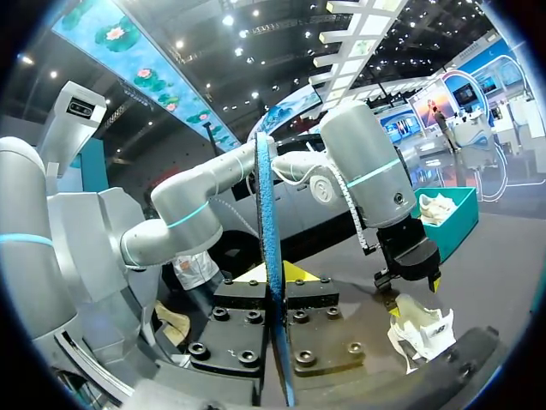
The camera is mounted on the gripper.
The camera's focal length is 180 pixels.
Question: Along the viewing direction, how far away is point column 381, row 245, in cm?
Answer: 25

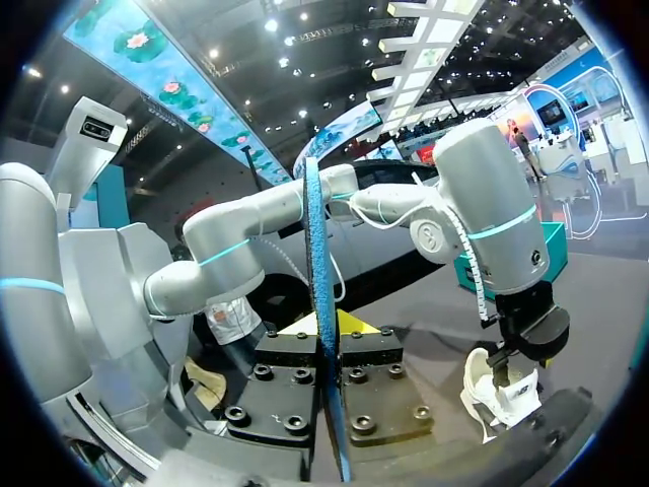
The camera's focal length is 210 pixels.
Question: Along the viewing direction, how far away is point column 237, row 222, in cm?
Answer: 40

